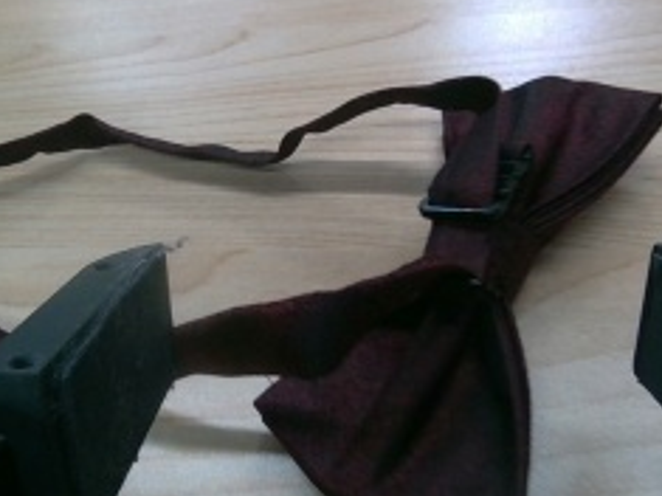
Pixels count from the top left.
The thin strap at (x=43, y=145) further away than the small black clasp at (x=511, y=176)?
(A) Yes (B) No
A
